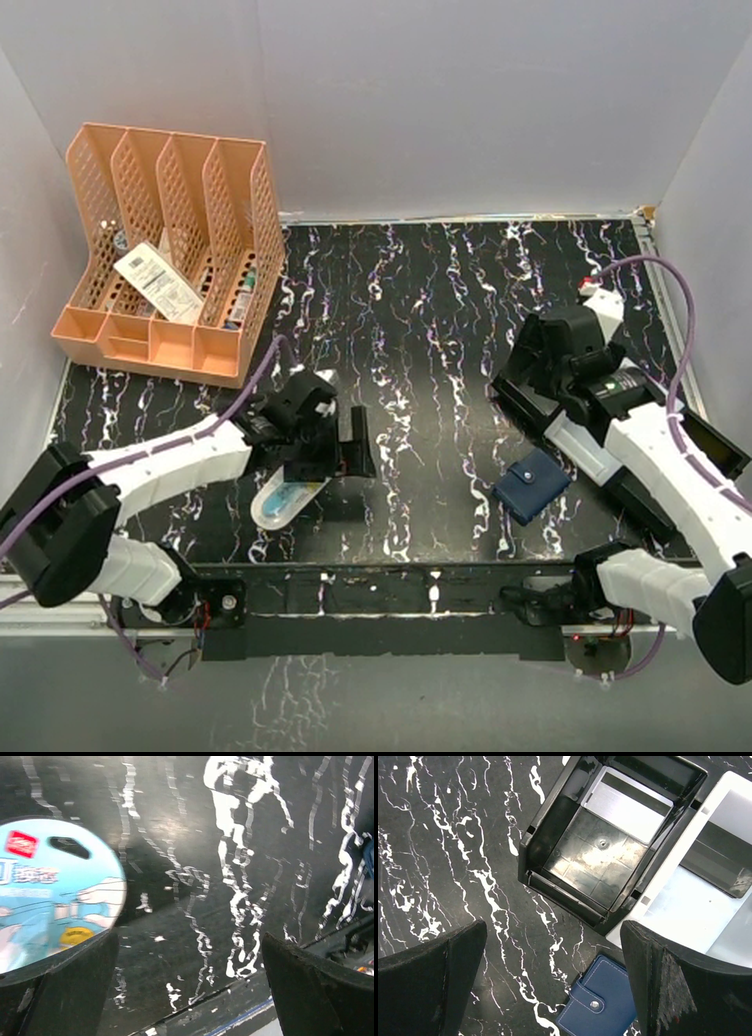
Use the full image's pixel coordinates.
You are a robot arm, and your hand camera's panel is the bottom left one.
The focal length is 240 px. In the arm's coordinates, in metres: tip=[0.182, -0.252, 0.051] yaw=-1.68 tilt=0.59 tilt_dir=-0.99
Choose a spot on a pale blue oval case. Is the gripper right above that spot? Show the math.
Pale blue oval case: at (49, 891)
Spot straight below the gripper: (166, 908)
Error right in the picture ≈ -0.070 m
Error up in the picture ≈ 0.030 m
Picture right, in the arm's axes = (cos(yaw), sin(yaw)) = (cos(-1.68), sin(-1.68)) = (-0.109, -0.994)
Picture up, in the arm's axes = (-sin(yaw), cos(yaw)) = (0.994, -0.109)
Move = error right × picture right + error up × picture up = -0.070 × (-0.109, -0.994) + 0.030 × (0.994, -0.109) = (0.037, 0.066) m
New position = tip + move = (0.182, -0.252) + (0.037, 0.066) = (0.219, -0.186) m
Length of the move = √(0.037² + 0.066²) = 0.076 m
Lined up (within 0.02 m)? 0.076 ≥ 0.02, so no
